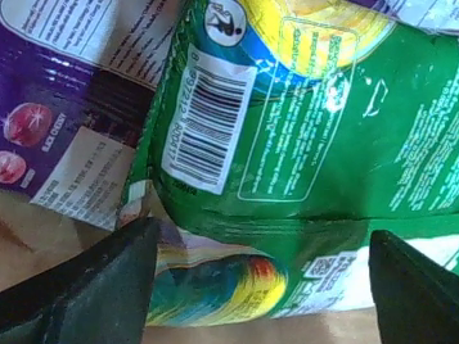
(1) Answer true or false: the green packet seen at (313, 123) is to the left of the purple packet seen at (55, 63).
Solution: false
(2) Suppose a gust pushed the green packet seen at (313, 123) rightward in the camera's view. Would that bring it nearer to the purple packet seen at (55, 63) side to side?
Solution: no
(3) Sweeping a ruler's edge bottom-to-top across the picture, which object does it meet first, the green packet seen at (313, 123) or the purple packet seen at (55, 63)?
Solution: the green packet
